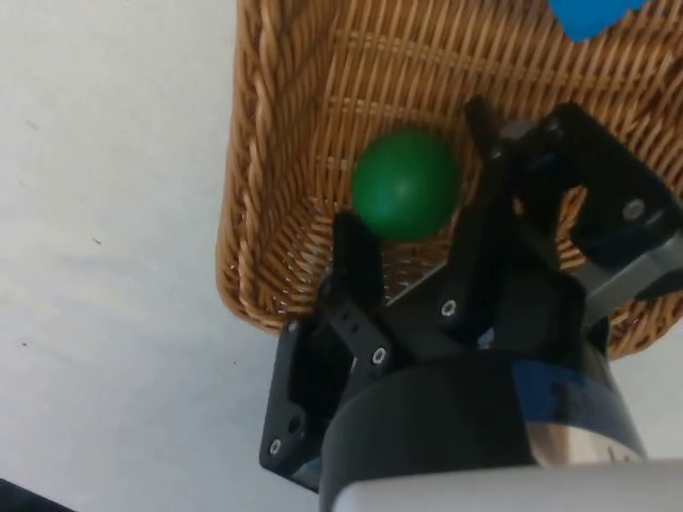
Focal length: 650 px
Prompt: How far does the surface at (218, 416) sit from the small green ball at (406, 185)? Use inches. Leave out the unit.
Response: 11.1

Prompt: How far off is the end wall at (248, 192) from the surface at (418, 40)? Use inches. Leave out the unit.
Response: 3.4

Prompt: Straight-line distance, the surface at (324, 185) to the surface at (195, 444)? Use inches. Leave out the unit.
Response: 10.7

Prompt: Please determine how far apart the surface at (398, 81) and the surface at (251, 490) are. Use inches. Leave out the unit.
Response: 15.0

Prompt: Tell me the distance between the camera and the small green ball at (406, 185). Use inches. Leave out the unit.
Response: 9.1

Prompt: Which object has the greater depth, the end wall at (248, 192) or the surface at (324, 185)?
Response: surface at (324, 185)

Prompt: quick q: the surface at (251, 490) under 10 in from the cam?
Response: no

